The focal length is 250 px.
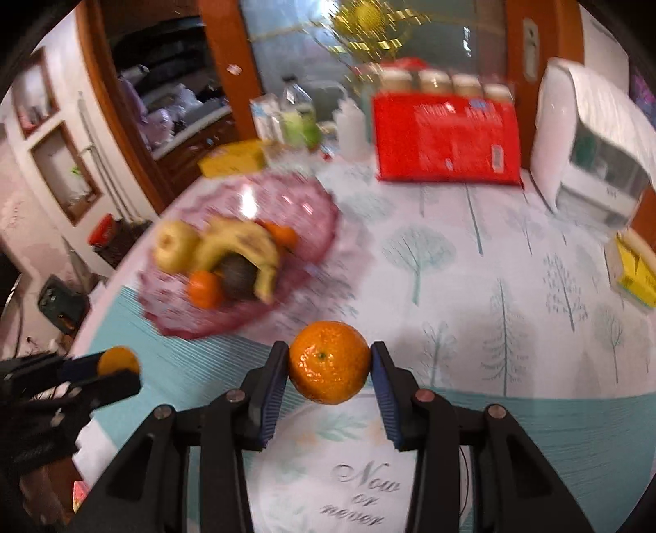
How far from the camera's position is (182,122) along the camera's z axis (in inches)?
42.29

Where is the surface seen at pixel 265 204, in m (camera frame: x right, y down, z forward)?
(-0.097, -0.118, 0.363)

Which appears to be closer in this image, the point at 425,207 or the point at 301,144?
the point at 425,207

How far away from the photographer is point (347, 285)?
0.292 meters

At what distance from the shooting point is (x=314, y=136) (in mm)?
495

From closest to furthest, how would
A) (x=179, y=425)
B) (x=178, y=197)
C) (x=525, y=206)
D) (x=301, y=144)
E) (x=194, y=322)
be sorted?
1. (x=179, y=425)
2. (x=194, y=322)
3. (x=525, y=206)
4. (x=301, y=144)
5. (x=178, y=197)

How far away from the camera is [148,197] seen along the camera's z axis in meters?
1.006

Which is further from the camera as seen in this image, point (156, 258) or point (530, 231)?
point (530, 231)

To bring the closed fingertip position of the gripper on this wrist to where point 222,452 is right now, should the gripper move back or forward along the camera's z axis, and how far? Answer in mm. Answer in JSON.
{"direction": "back", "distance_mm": 79}

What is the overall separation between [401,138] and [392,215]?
0.441 ft

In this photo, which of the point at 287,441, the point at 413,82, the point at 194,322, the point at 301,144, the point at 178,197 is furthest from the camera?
the point at 178,197

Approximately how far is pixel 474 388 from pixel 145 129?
5.146 ft

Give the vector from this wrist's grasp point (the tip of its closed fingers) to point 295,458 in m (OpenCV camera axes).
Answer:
(-0.031, 0.123, 0.054)

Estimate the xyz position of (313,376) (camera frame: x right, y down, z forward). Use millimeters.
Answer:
(-7, 39, 99)

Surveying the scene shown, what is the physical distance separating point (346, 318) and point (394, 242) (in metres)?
0.128

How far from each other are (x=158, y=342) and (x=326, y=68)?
65.6 centimetres

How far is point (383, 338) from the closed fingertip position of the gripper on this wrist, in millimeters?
130

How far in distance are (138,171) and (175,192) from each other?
294 millimetres

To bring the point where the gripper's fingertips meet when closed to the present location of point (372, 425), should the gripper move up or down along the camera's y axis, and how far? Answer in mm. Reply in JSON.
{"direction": "down", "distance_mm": 91}

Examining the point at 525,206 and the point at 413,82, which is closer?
the point at 413,82

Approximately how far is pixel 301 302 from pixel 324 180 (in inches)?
10.51

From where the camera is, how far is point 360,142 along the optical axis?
0.451m

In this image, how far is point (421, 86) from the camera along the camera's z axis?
297mm

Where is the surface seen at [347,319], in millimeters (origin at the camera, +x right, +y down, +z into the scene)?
(19, 40, 265)

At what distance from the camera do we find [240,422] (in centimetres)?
6.6

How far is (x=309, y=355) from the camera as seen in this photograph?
103 millimetres

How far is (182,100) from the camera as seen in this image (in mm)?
1072
